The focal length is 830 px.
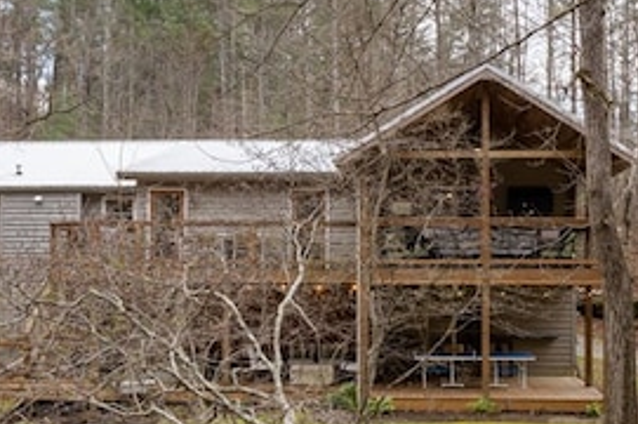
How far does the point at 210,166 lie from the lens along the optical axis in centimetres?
1841

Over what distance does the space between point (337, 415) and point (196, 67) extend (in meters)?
20.1

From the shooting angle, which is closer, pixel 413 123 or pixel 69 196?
pixel 413 123

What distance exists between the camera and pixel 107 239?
1510 centimetres

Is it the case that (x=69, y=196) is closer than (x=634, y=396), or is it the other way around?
(x=634, y=396)

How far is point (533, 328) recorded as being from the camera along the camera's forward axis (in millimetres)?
17085

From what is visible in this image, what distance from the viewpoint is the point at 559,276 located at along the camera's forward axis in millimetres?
13845

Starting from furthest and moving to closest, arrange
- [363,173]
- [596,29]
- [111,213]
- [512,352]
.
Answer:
[111,213] → [512,352] → [363,173] → [596,29]

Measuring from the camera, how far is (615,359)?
10.8 m

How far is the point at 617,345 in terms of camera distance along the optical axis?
35.3 feet

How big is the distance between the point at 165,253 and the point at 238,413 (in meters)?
10.9

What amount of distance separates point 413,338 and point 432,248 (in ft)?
7.03

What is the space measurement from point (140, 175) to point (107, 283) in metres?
7.96

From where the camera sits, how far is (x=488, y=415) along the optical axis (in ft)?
43.9

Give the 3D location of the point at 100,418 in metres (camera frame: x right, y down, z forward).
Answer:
(-2.91, 2.78, 11.23)

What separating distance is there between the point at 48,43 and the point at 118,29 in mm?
2802

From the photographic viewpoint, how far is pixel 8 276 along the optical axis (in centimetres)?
1285

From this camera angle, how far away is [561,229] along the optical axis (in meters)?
15.7

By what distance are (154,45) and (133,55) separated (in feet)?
2.65

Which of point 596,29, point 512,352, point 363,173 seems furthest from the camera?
point 512,352

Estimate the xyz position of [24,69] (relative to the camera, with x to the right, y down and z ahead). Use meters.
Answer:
(-8.51, -4.08, 25.50)

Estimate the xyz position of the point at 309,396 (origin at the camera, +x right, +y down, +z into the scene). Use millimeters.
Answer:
(-99, 2133, 9460)
